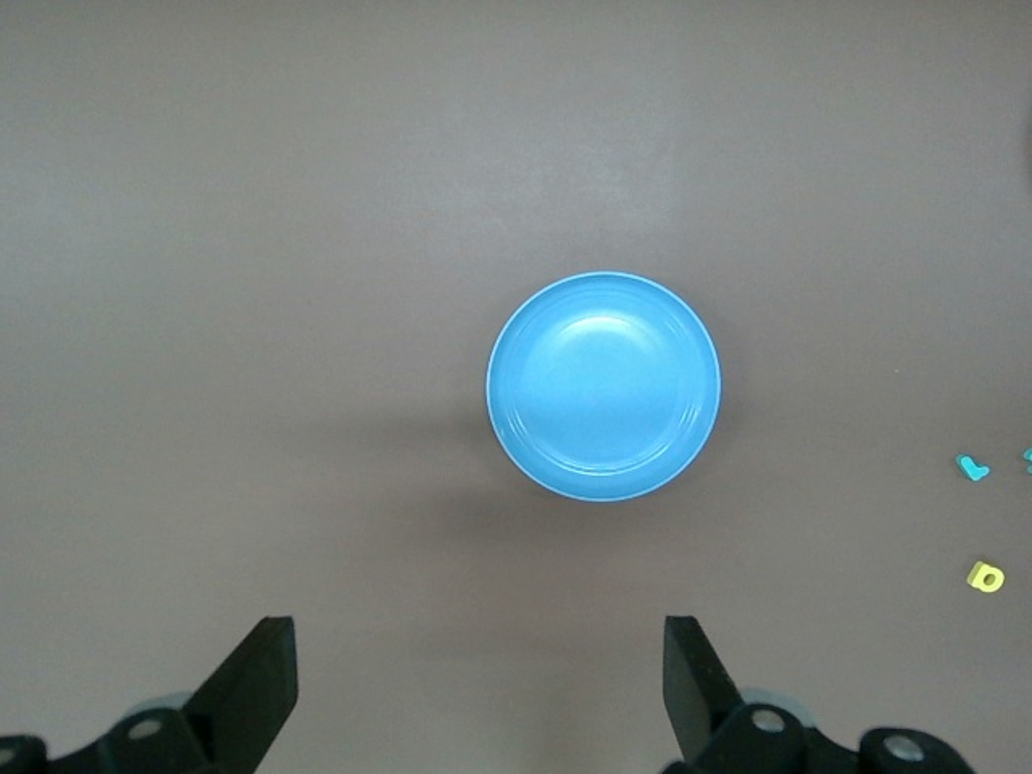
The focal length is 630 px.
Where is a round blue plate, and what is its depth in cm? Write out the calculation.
Location: (603, 370)
Opposite edges: (487, 387), (719, 387)
Apparent span = 719 − 487 = 232 px
Actual span ≈ 19.6 cm
Depth = focal length × actual span ÷ apparent span = 630 × 19.6 ÷ 232 = 53.2 cm
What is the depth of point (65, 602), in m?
0.61
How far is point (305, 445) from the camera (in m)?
0.57
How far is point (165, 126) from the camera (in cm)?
53.0
